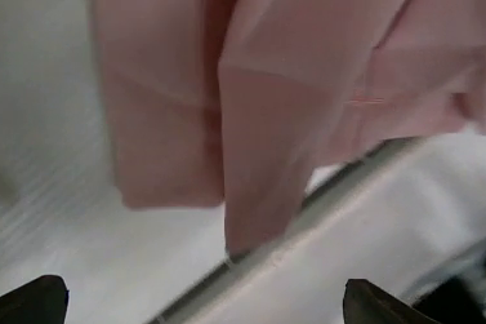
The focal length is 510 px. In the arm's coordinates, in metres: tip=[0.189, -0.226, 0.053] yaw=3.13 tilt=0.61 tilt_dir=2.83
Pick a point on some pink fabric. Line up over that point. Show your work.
Pink fabric: at (271, 47)
Going straight down, the gripper lands at: (141, 203)
Error right in the image ≈ 0.034 m
Error up in the image ≈ 0.058 m
Image right, in the arm's axes = (cos(yaw), sin(yaw)) = (cos(3.13), sin(3.13)) = (-1.000, 0.012)
Image up, in the arm's axes = (-sin(yaw), cos(yaw)) = (-0.012, -1.000)
Move = error right * image right + error up * image up = 0.034 * (-1.000, 0.012) + 0.058 * (-0.012, -1.000) = (-0.035, -0.058) m
New position = tip + move = (0.189, -0.226) + (-0.035, -0.058) = (0.154, -0.284) m
Length of the move = sqrt((-0.035)^2 + (-0.058)^2) = 0.068 m
Lined up before moving (within 0.02 m)? 0.068 >= 0.02, so no
